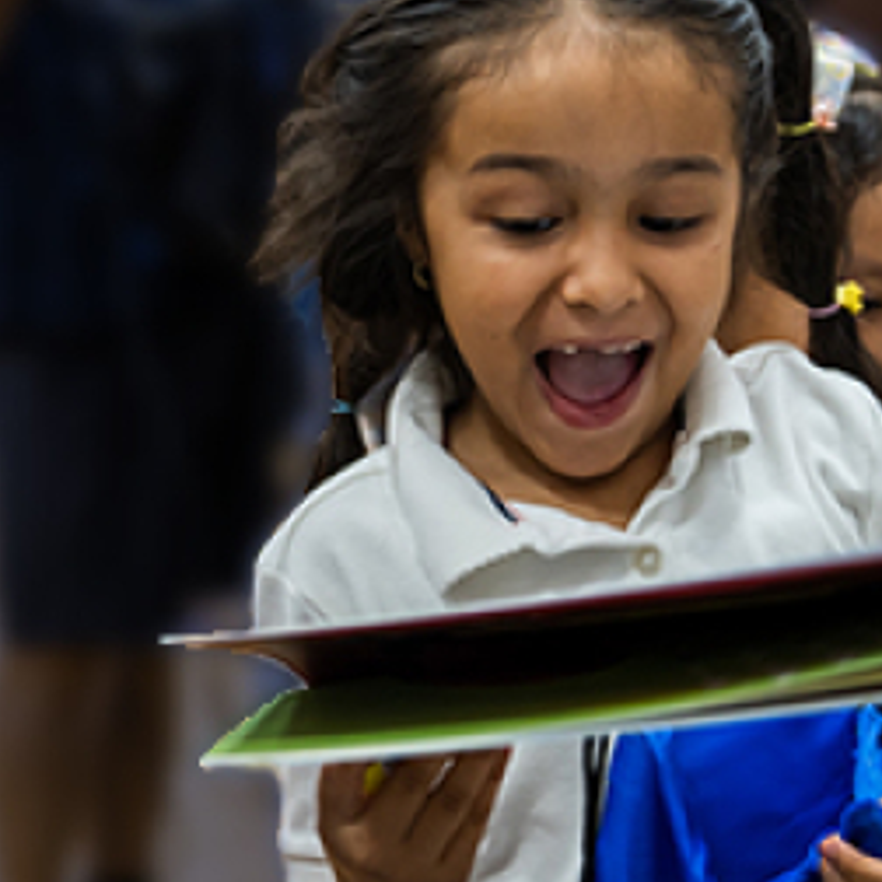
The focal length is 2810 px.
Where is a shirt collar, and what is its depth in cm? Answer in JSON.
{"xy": [470, 502], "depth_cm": 97.8}
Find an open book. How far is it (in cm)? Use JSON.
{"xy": [736, 645], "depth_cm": 80.6}
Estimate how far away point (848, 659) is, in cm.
78.7
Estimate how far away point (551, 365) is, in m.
0.980
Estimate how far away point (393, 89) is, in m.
0.973
